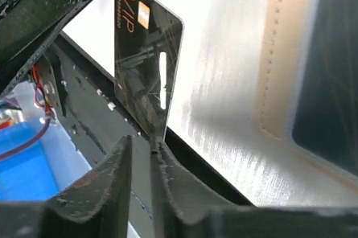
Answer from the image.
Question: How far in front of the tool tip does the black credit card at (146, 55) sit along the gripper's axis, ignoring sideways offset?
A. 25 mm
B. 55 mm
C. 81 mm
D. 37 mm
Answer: D

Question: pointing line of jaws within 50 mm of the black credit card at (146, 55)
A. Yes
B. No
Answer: A

